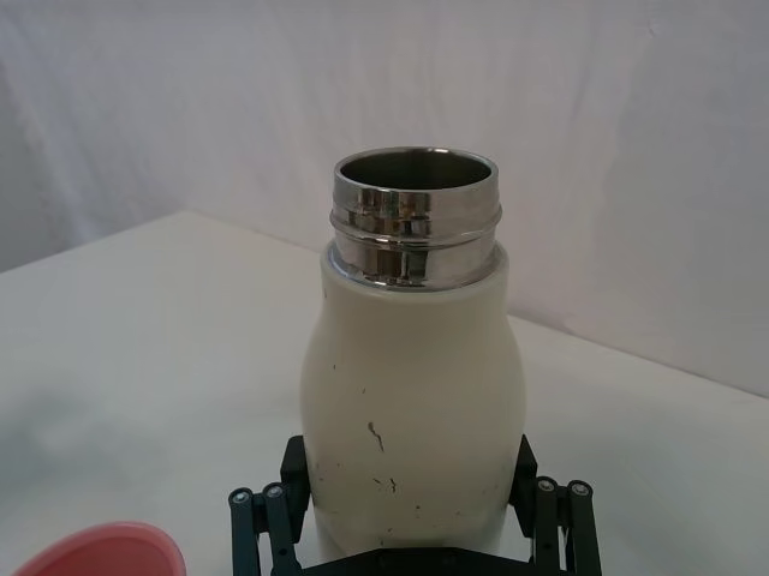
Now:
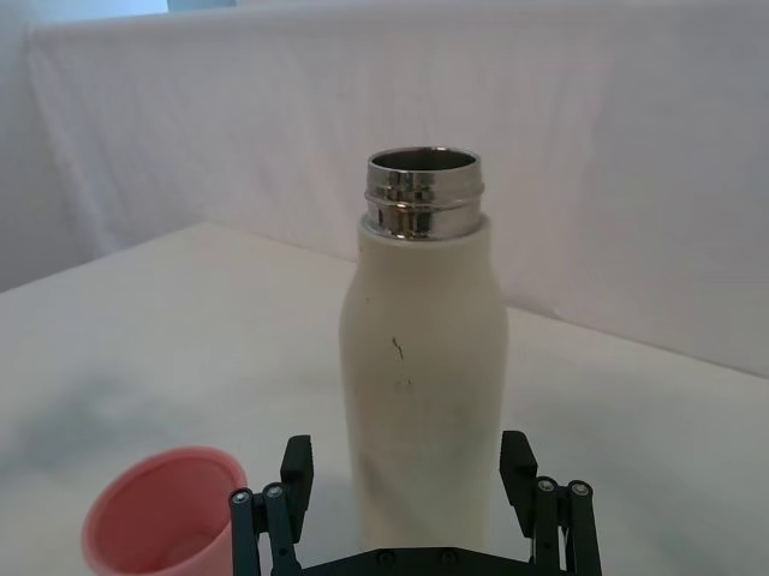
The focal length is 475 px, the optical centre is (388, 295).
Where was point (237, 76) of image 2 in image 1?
[216, 51]
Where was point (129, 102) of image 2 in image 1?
[100, 77]
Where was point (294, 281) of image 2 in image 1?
[277, 281]
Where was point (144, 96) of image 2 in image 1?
[117, 71]
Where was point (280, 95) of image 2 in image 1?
[263, 74]
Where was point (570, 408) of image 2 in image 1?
[583, 445]
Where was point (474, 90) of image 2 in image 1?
[482, 73]
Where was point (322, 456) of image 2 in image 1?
hidden
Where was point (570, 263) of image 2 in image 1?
[584, 274]
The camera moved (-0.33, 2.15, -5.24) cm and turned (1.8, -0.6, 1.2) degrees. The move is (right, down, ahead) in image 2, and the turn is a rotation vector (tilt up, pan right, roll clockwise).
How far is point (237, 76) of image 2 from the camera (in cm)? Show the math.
Match in image 1: (216, 51)
Lens distortion: small
Without the rotation = (216, 51) rotated by (-1.8, 0.6, -1.2) degrees = (219, 74)
Shift in x = 219 - 237 = -18 px
Pixels from centre = 219 - 388 = -169 px
Depth = (focal length * move right - pixels from centre * move ahead) / shift = (475 * (-0.33) - (-169) * (-5.24)) / (-18) = (-156.75 - 885.56) / (-18) = -1042.31 / (-18) = 57.9 cm
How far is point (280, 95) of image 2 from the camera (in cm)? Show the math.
Match in image 1: (263, 74)
Lens distortion: small
Without the rotation = (263, 74) rotated by (-1.8, 0.6, -1.2) degrees = (266, 95)
Shift in x = 266 - 280 = -14 px
Pixels from centre = 266 - 388 = -122 px
Depth = (focal length * move right - pixels from centre * move ahead) / shift = (475 * (-0.33) - (-122) * (-5.24)) / (-14) = (-156.75 - 639.28) / (-14) = -796.03 / (-14) = 56.9 cm
